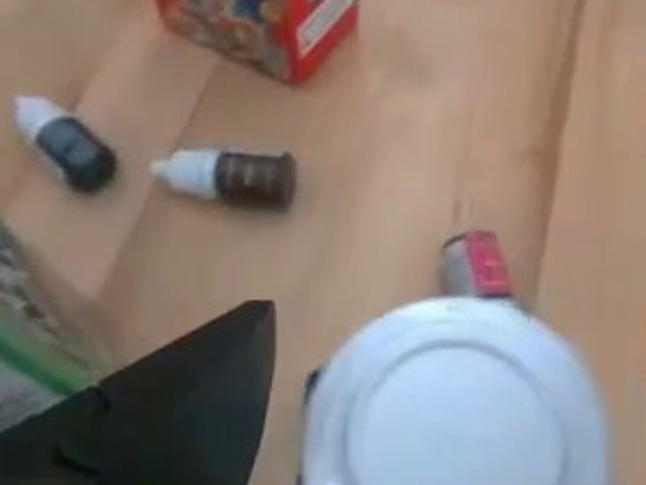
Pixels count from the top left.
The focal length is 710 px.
Straight-line distance, the white-lidded jar at (453, 444) to the spot at pixel (244, 151)? In m, please. Format: JSON
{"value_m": 0.181}
Straight-line distance, the spot at pixel (540, 475) to the spot at pixel (342, 29)? In m, please. Format: JSON
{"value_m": 0.214}
Straight-line distance, the spot at pixel (388, 268) to the spot at pixel (562, 277)? In m, please. Format: JSON
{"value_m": 0.057}
Straight-line distance, the spot at pixel (292, 353) to the spot at pixel (586, 68)? In m, please. Format: JSON
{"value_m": 0.156}
What is the depth value of the spot at pixel (586, 68)? In m, please. Format: JSON
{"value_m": 0.263}
What's the distance to the spot at pixel (388, 268) from the camera position? In m, please. Format: JSON
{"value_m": 0.234}
Seen from the camera, which is farther off, the spot at pixel (292, 353) or the white-lidded jar at (453, 444)? Format: JSON
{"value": "spot at pixel (292, 353)"}
